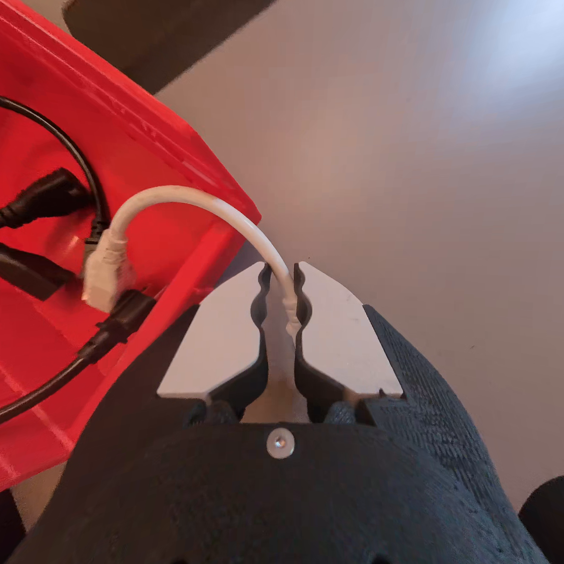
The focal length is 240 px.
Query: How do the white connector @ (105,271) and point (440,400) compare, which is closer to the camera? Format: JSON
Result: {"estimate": "point (440,400)"}
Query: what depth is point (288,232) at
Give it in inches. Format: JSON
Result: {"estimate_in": 7.4}
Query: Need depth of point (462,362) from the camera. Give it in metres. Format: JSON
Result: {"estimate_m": 0.164}
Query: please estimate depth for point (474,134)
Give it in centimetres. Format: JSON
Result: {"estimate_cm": 16.5}
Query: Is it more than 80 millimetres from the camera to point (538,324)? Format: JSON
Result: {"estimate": true}
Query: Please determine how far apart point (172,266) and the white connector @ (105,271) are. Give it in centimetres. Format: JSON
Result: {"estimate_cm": 5.2}
